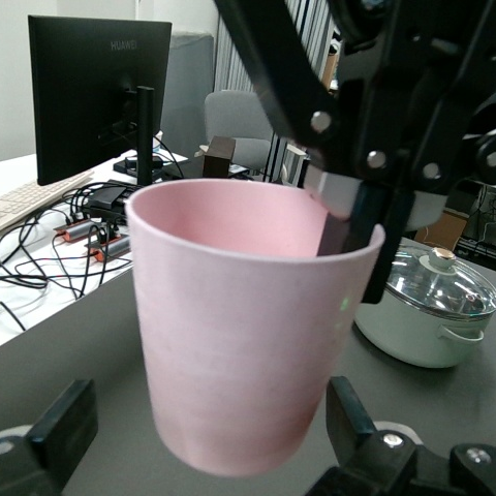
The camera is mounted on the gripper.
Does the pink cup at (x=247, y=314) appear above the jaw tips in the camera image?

Yes.

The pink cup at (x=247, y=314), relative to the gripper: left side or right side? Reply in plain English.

To bring the tool in line with the pink cup at (x=247, y=314), nudge it right.

